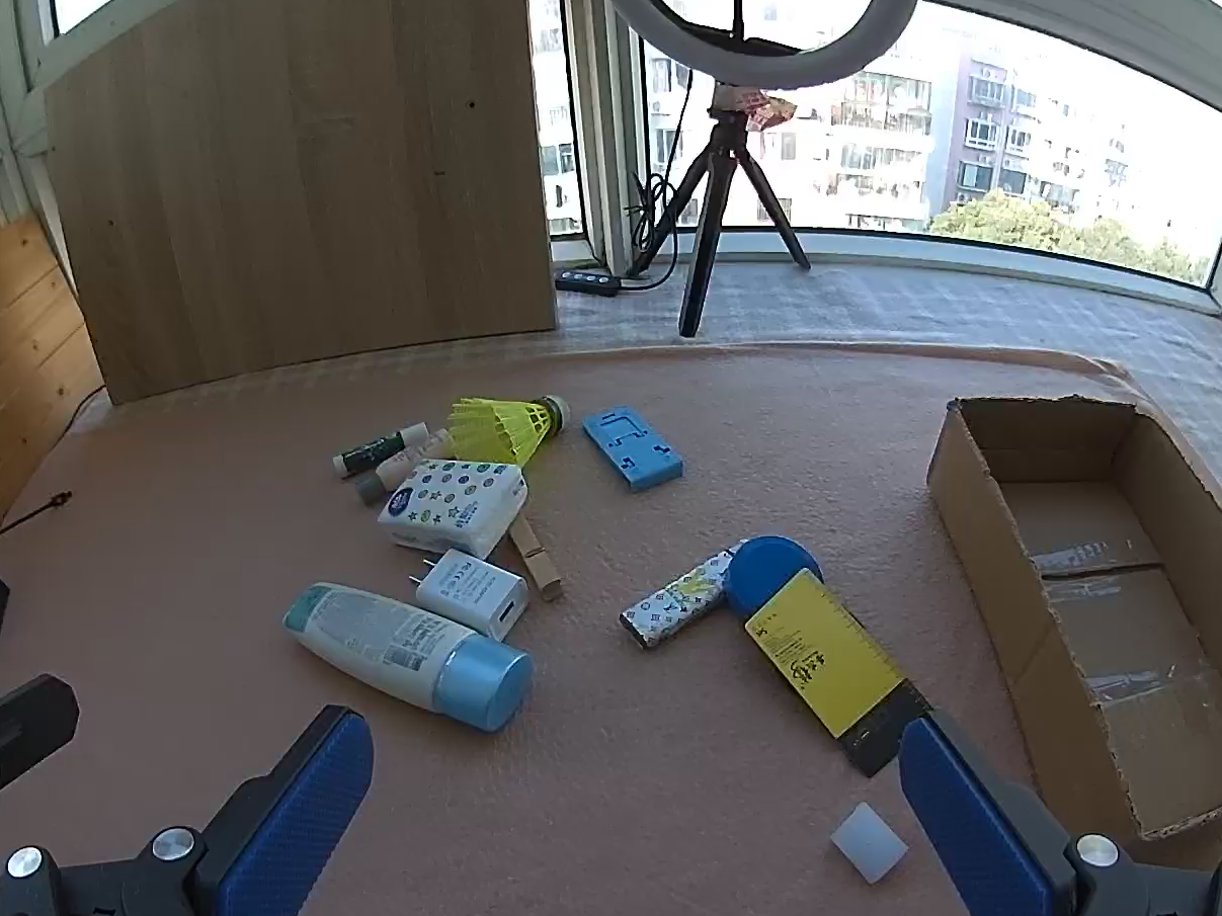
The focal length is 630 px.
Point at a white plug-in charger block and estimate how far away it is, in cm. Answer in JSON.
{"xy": [475, 589], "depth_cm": 30.3}
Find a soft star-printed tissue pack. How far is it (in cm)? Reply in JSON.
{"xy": [455, 503], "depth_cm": 32.7}
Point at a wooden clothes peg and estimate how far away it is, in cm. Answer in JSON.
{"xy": [538, 567], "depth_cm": 32.4}
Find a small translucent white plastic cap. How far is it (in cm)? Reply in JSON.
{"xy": [870, 842], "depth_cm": 21.6}
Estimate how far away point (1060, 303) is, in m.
0.554
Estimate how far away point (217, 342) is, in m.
0.508
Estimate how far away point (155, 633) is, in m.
0.318
